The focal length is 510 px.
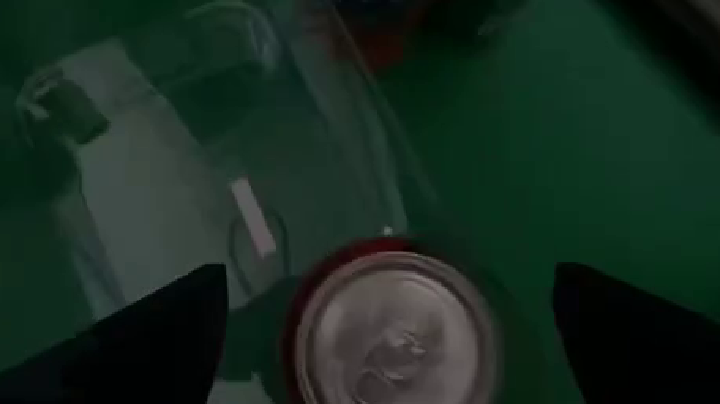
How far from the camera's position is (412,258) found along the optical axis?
150mm

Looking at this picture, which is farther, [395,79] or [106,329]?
[395,79]

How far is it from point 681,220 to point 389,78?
0.609 ft

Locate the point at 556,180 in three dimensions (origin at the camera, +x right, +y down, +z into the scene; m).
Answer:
(0.111, -0.012, 0.298)

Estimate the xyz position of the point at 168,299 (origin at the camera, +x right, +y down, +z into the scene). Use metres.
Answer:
(-0.032, 0.016, 0.083)

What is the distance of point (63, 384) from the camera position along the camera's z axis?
57mm

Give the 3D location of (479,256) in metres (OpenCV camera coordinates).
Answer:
(0.064, 0.030, 0.284)

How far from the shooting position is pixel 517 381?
0.898 ft

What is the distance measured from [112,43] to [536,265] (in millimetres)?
267

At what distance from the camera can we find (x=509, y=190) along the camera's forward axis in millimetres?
294

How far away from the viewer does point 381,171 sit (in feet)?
0.941

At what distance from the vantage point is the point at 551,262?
28.8 cm

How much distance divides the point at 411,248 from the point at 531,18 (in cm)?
22.2

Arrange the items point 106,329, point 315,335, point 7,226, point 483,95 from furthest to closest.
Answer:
point 483,95 → point 7,226 → point 315,335 → point 106,329

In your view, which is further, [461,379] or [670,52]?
[670,52]

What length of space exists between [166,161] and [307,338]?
172 mm

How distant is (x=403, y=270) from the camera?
15.0 cm

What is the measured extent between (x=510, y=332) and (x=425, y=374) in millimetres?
150

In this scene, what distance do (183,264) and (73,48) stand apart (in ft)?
0.458

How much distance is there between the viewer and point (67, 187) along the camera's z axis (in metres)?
0.265

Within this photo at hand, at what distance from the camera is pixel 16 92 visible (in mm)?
271

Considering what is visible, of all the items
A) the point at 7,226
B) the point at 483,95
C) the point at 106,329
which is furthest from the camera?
the point at 483,95

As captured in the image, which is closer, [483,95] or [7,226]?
[7,226]
